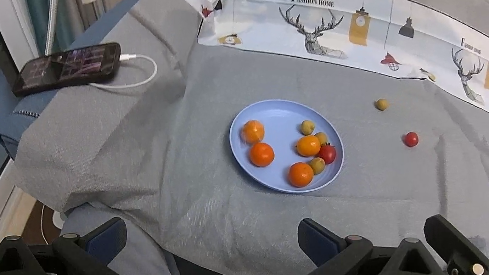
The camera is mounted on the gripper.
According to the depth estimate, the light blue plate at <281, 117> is 471 millimetres from the camera.
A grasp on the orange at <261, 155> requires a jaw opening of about 39 millimetres.
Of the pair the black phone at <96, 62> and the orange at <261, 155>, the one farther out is the orange.
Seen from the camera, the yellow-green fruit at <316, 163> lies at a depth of 392 millimetres.
